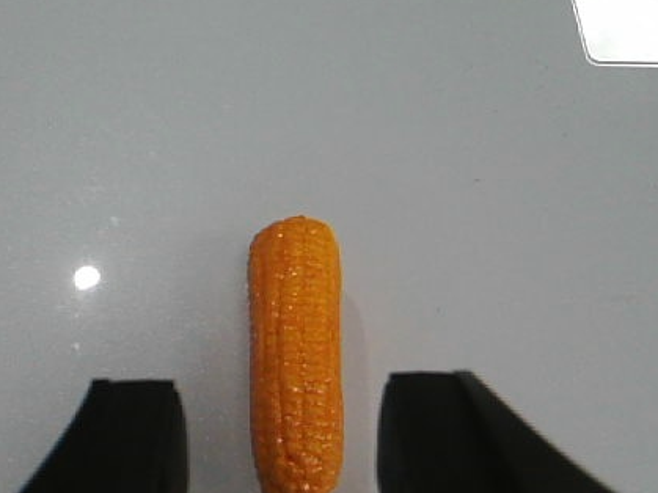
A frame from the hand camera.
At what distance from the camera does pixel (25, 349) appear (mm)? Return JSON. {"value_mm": 363}
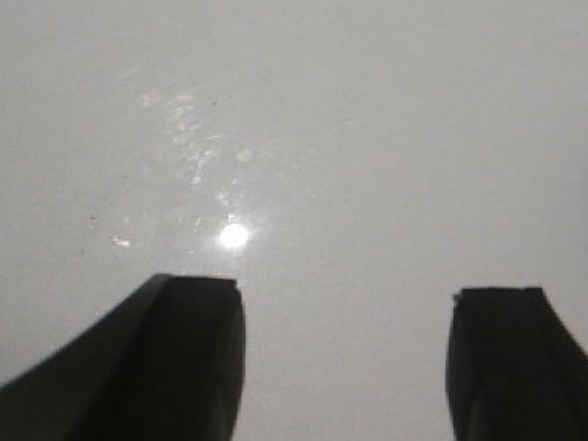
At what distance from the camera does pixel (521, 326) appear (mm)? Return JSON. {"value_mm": 103}
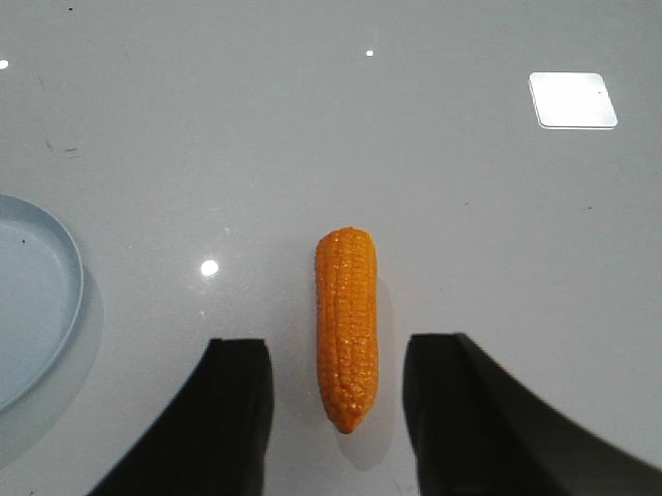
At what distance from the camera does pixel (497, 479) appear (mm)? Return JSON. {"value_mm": 75}
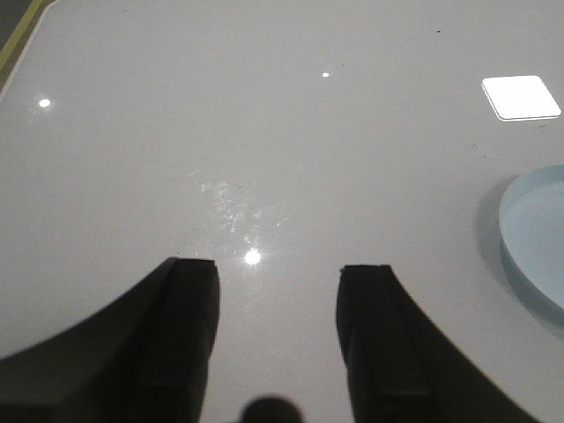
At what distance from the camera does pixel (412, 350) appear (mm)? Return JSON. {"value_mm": 82}
